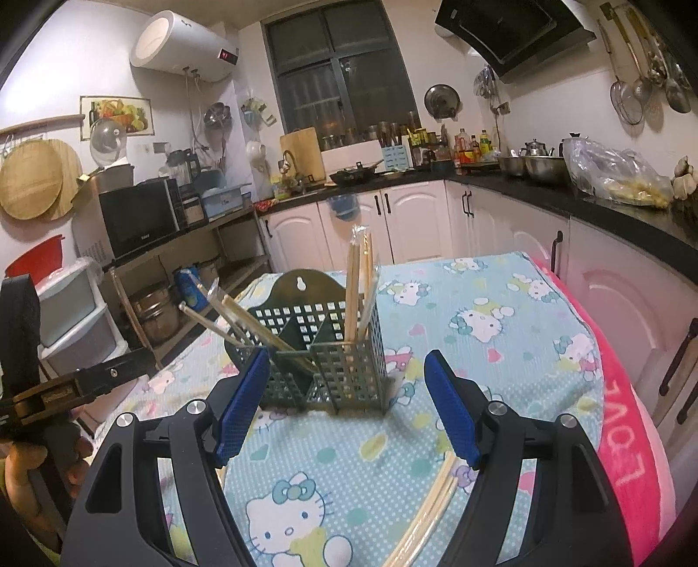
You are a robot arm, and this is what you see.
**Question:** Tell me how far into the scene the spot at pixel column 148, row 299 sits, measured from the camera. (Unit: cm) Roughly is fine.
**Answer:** 82 cm from the camera.

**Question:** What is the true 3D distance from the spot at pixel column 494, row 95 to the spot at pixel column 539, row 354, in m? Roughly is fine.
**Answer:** The distance is about 1.94 m.

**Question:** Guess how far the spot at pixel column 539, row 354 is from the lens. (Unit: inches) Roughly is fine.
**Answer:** It's roughly 11 in from the lens.

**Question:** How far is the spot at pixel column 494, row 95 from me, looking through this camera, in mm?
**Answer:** Looks like 1316 mm.

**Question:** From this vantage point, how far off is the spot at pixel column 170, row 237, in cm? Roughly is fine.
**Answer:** Depth: 98 cm.

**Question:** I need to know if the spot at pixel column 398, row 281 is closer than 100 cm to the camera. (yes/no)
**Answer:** yes

